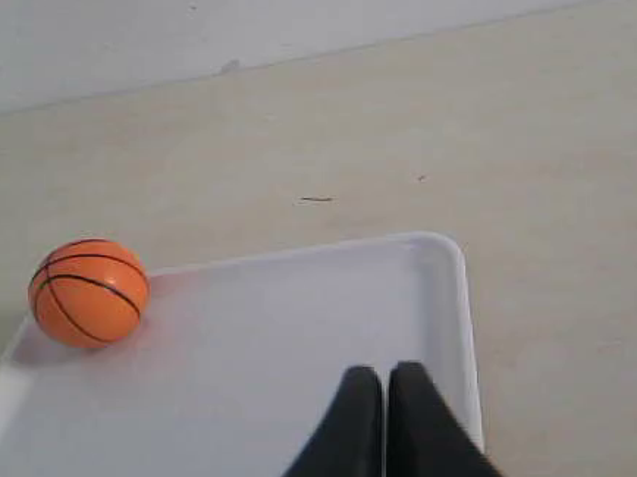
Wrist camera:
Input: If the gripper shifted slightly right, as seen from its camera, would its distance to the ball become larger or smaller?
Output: larger
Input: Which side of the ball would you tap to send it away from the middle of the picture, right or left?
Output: right
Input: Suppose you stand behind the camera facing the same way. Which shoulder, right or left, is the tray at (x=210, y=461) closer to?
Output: left
